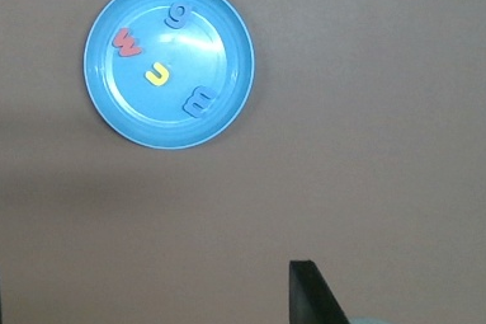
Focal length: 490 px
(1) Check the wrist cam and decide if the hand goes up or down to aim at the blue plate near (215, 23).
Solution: Should be up.
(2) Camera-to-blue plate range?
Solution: Roughly 0.58 meters from the viewpoint.
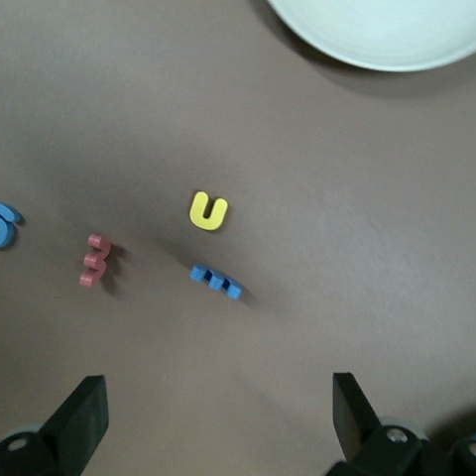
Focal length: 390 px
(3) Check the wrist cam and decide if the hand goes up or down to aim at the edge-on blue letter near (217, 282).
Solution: Should be up.
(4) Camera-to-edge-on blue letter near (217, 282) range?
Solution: Roughly 0.26 meters from the viewpoint.
